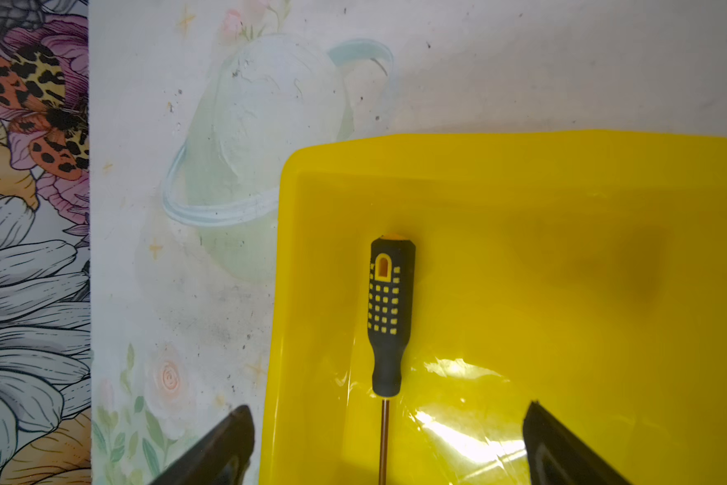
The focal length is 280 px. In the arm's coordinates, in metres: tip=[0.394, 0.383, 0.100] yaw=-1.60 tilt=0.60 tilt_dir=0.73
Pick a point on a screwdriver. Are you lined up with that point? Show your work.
Screwdriver: pixel (390, 308)
Where the gripper would land if lowered vertically: (451, 334)
Gap right in the picture ≈ -0.028 m
Gap up in the picture ≈ 0.019 m
Picture right, in the arm's axes = (cos(yaw), sin(yaw)) = (cos(-1.60), sin(-1.60)) = (-0.029, -1.000)
Picture up, in the arm's axes = (-sin(yaw), cos(yaw)) = (1.000, -0.029)
Move = gap right · picture right + gap up · picture up = -0.028 · (-0.029, -1.000) + 0.019 · (1.000, -0.029) = (0.020, 0.027) m
New position = tip + move = (0.394, 0.383) + (0.020, 0.027) = (0.414, 0.410) m
Length of the move = √(0.020² + 0.027²) = 0.034 m
Lined up (within 0.02 m)? 0.034 ≥ 0.02, so no
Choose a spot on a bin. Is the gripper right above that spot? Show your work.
Bin: pixel (557, 149)
Where the gripper would land if lowered vertically: (451, 334)
Gap right in the picture ≈ 0.049 m
Gap up in the picture ≈ 0.086 m
Picture right, in the arm's axes = (cos(yaw), sin(yaw)) = (cos(-1.60), sin(-1.60)) = (-0.029, -1.000)
Picture up, in the arm's axes = (-sin(yaw), cos(yaw)) = (1.000, -0.029)
Move = gap right · picture right + gap up · picture up = 0.049 · (-0.029, -1.000) + 0.086 · (1.000, -0.029) = (0.085, -0.051) m
New position = tip + move = (0.394, 0.383) + (0.085, -0.051) = (0.479, 0.332) m
Length of the move = √(0.085² + (-0.051)²) = 0.099 m
Lined up (within 0.02 m)? 0.099 ≥ 0.02, so no
